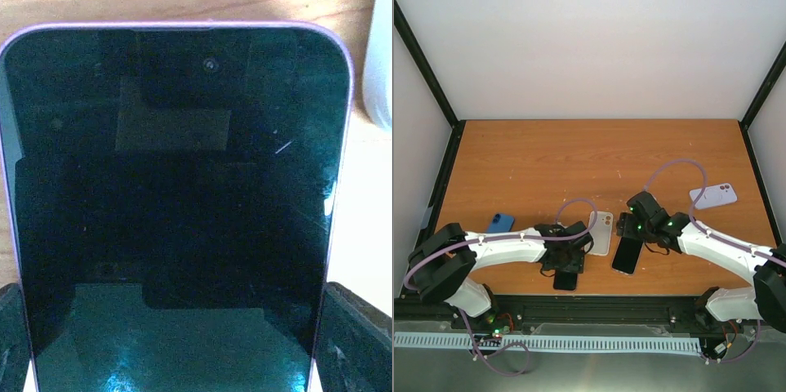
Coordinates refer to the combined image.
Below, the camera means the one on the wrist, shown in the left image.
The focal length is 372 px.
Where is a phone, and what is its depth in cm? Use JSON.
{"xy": [170, 178], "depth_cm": 7.8}
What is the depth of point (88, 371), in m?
0.09
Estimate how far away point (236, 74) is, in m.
0.07
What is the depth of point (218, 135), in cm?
7.5
